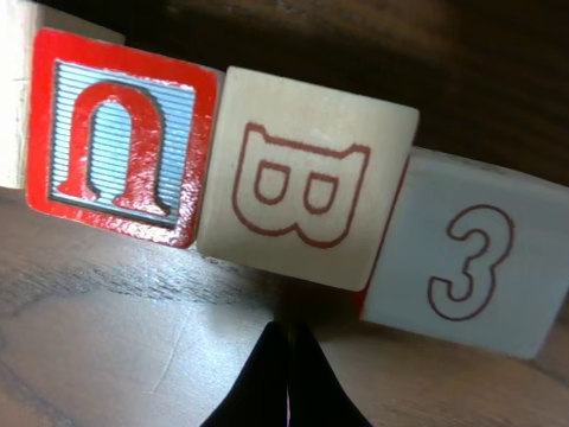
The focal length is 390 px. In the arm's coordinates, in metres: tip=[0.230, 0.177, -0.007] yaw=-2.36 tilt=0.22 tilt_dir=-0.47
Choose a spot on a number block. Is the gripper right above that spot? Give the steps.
Number block: pixel (492, 229)
Spot straight below the gripper: (280, 340)
Gap right in the image ~ 0.034 m
Gap up in the image ~ 0.039 m
Image right, in the arm's axes = (cos(yaw), sin(yaw)) = (cos(-2.36), sin(-2.36)) = (-0.710, -0.704)
Image up, in the arm's axes = (-sin(yaw), cos(yaw)) = (0.704, -0.710)
Move = gap right * image right + gap up * image up = 0.034 * (-0.710, -0.704) + 0.039 * (0.704, -0.710) = (0.003, -0.052) m
Goal = tip + move = (0.230, 0.177) + (0.003, -0.052) = (0.233, 0.125) m
Distance to move = sqrt(0.003**2 + (-0.052)**2) = 0.052 m
Lined up (within 0.02 m)? 0.052 >= 0.02, so no
